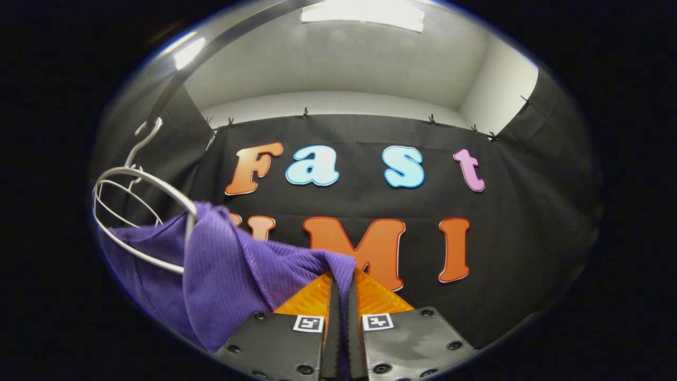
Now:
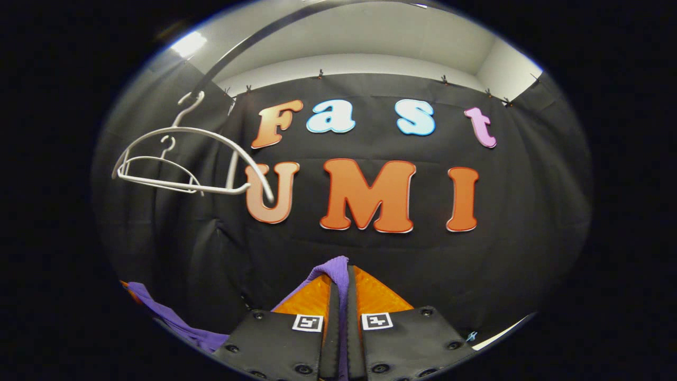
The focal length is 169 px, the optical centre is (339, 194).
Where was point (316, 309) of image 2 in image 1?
on the gripper
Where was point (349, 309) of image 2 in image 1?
on the gripper
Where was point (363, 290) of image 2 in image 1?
on the gripper
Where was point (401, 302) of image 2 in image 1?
on the gripper
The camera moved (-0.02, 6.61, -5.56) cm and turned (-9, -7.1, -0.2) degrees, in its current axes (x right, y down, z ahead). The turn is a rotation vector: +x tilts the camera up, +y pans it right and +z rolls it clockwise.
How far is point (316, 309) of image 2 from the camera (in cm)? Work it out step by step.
Same point in image 1: it moves with the camera, so can't triangulate
Depth by eye ≈ 7.1 cm
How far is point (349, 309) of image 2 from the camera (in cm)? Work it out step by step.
Same point in image 1: it moves with the camera, so can't triangulate
Depth by eye ≈ 7.0 cm
